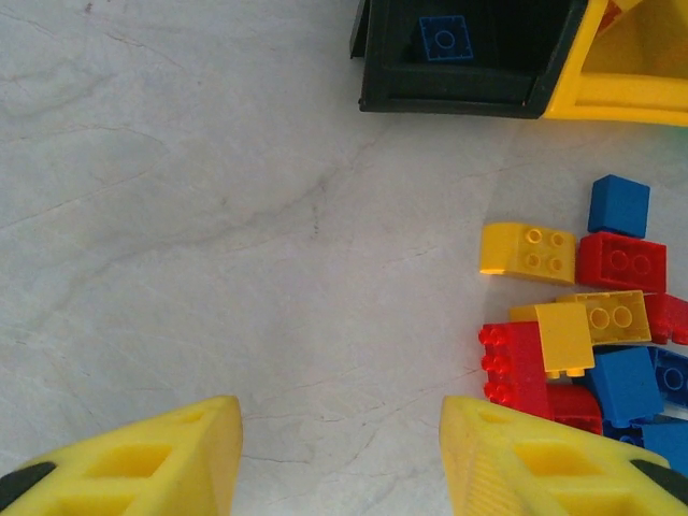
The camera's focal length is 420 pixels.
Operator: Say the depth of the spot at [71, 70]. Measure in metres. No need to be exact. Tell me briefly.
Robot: The spot at [71, 70] is at a depth of 0.26 m.
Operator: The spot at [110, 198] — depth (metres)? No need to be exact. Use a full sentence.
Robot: From the lens, the spot at [110, 198] is about 0.25 m away.
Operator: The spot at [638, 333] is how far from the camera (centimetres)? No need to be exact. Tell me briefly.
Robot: The spot at [638, 333] sits 26 cm from the camera.
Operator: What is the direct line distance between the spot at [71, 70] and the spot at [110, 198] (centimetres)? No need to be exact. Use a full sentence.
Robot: The distance separating the spot at [71, 70] and the spot at [110, 198] is roughly 9 cm.
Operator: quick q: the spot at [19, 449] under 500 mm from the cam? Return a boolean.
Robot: True
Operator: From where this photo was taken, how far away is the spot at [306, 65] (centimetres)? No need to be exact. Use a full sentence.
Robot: The estimated depth of the spot at [306, 65] from the camera is 29 cm.
